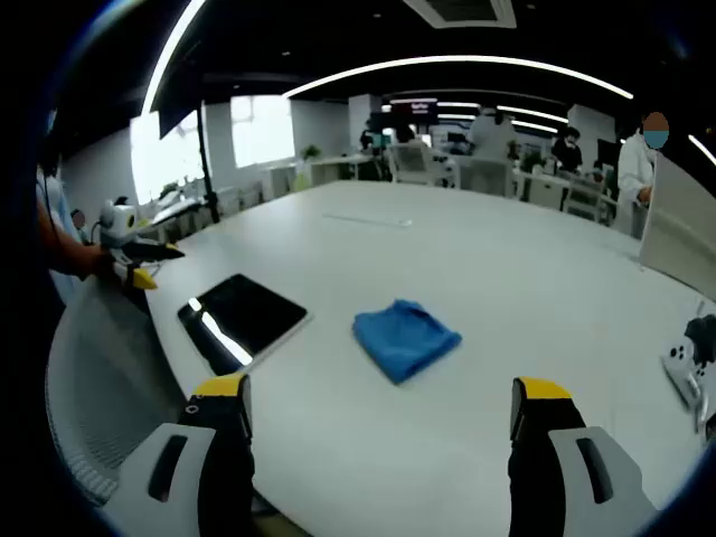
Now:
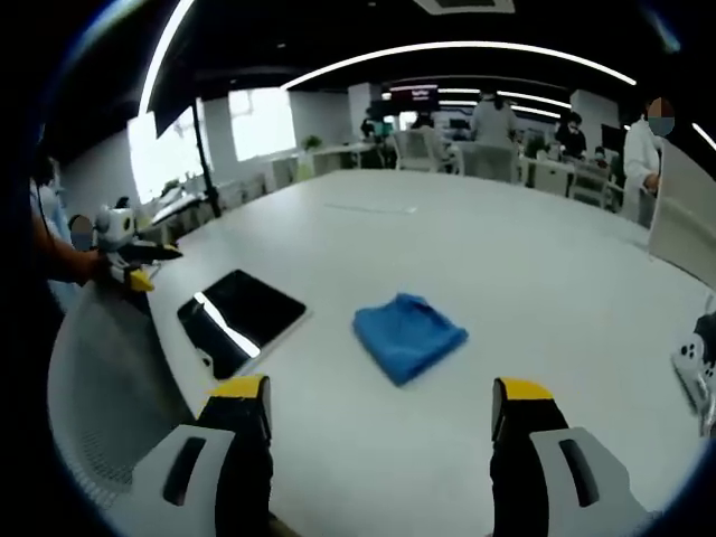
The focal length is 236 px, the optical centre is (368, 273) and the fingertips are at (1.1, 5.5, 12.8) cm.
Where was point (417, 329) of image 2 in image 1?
[414, 332]
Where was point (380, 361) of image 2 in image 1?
[379, 362]
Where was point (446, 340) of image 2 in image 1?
[441, 343]
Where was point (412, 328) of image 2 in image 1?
[409, 331]
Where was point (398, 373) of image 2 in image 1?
[396, 372]
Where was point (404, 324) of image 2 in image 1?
[402, 327]
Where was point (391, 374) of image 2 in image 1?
[389, 373]
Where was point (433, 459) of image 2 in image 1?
[430, 455]
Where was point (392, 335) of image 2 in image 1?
[390, 337]
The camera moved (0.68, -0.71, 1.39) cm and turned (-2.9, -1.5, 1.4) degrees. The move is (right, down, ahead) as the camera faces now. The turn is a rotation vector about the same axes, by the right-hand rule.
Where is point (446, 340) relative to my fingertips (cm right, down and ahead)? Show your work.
In image 1: (441, 343)
Lens distortion: small
With the camera's turn undone = (441, 343) rotated by (2.9, 1.5, -1.4) degrees = (448, 329)
Disparity in y = 329 - 340 = -11 px
Pixels from centre = 329 - 273 = 56 px
Depth = (focal length · move down - pixels from centre · move ahead) / disparity = (236 · (-0.71) - 56 · 1.39) / (-11) = (-167.56 - 77.84) / (-11) = -245.4 / (-11) = 22.3 cm
Right of the camera ≈ 8.0 cm
Down from the camera ≈ 6.9 cm
From the fingertips = (right, down, depth) - fingertips = (8.0, 6.9, 22.3) - (1.1, 5.5, 12.8) = (6.9, 1.4, 9.5) cm
Between the fingers? no
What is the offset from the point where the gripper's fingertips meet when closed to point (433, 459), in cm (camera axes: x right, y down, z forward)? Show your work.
In image 1: (430, 455)
Lens distortion: too large to triangulate
Depth by eye ≈ 14.1 cm
Right of the camera ≈ 5.2 cm
Down from the camera ≈ 15.0 cm
From the fingertips = (right, down, depth) - fingertips = (5.2, 15.0, 14.1) - (1.1, 5.5, 12.8) = (4.1, 9.5, 1.3) cm
Between the fingers? no
